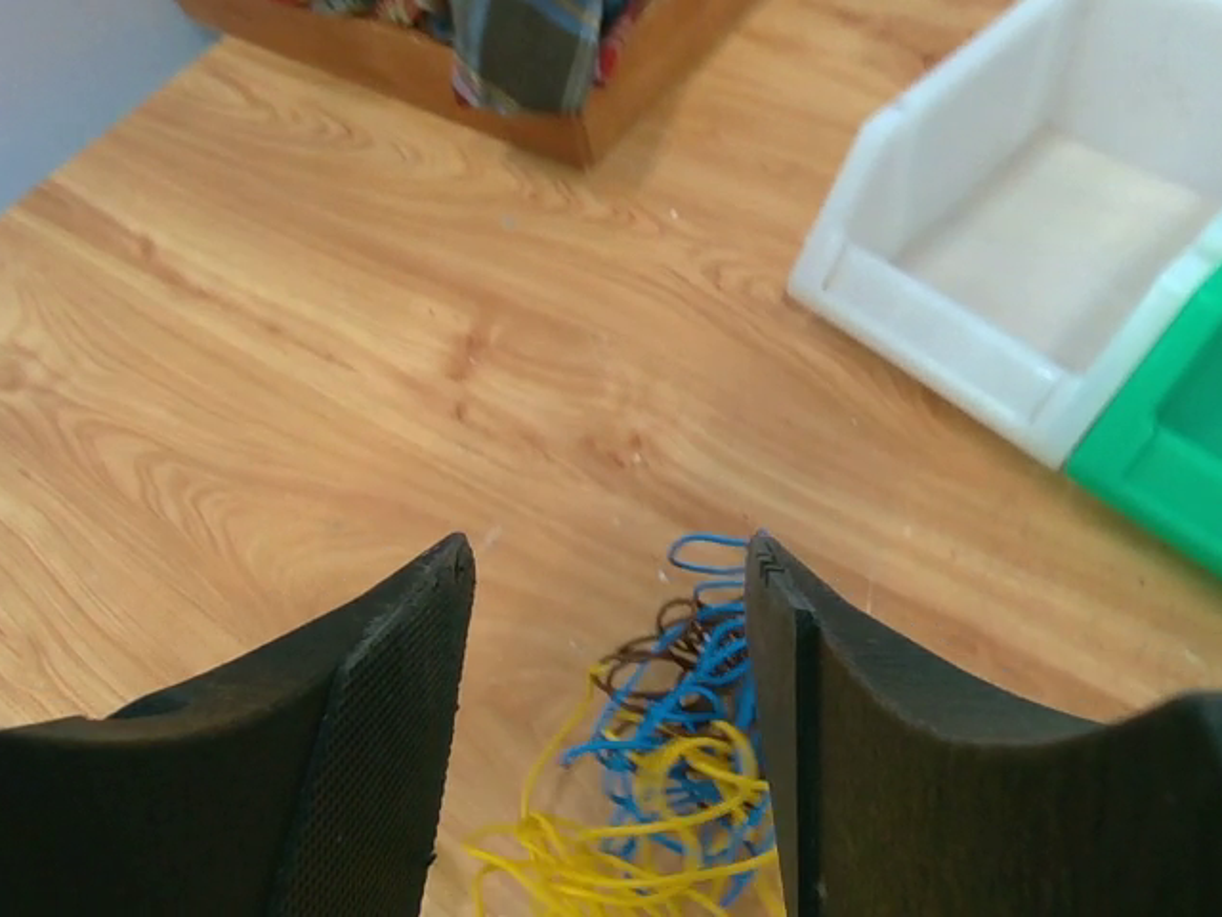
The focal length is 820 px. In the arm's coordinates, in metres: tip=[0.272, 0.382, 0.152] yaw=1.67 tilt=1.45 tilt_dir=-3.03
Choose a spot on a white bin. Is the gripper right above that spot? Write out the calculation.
White bin: at (1070, 170)
Going straight down, the gripper lands at: (687, 747)
Offset right in the image ≈ 0.181 m
Offset up in the image ≈ 0.243 m
Image right, in the arm's axes = (cos(yaw), sin(yaw)) = (cos(1.67), sin(1.67)) = (-0.099, 0.995)
Image up, in the arm's axes = (-sin(yaw), cos(yaw)) = (-0.995, -0.099)
Move = offset right × image right + offset up × image up = 0.181 × (-0.099, 0.995) + 0.243 × (-0.995, -0.099) = (-0.260, 0.156) m
New position = tip + move = (0.272, 0.382) + (-0.260, 0.156) = (0.012, 0.538) m
Length of the move = √((-0.260)² + 0.156²) = 0.303 m
Lined up (within 0.02 m)? 0.303 ≥ 0.02, so no
